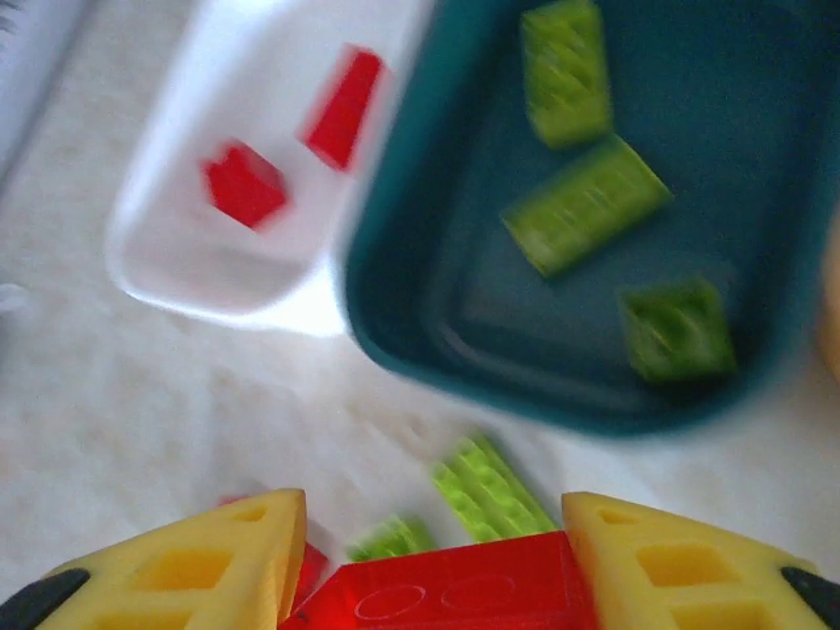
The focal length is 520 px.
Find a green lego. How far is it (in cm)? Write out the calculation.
Pixel: (567, 84)
Edges: (525, 77), (606, 69)
Size in the image = sqrt((606 - 525)**2 + (77 - 69)**2) = 81 px
Real size ~ 3.9 cm
Depth = focal length * real size / size in the image = 520 * 3.9 / 81 = 25.0 cm
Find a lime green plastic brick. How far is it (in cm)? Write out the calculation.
Pixel: (608, 190)
Edges: (521, 249), (646, 166)
Size in the image = sqrt((646 - 521)**2 + (249 - 166)**2) = 150 px
Real size ~ 6.5 cm
Depth = focal length * real size / size in the image = 520 * 6.5 / 150 = 22.5 cm
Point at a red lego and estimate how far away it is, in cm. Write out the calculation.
Pixel: (246, 187)
Edges: (222, 158), (269, 215)
Size in the image = sqrt((269 - 222)**2 + (215 - 158)**2) = 74 px
Real size ~ 4.2 cm
Depth = focal length * real size / size in the image = 520 * 4.2 / 74 = 29.5 cm
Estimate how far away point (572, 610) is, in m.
0.069
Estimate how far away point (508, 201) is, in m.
0.261
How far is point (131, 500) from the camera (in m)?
0.317
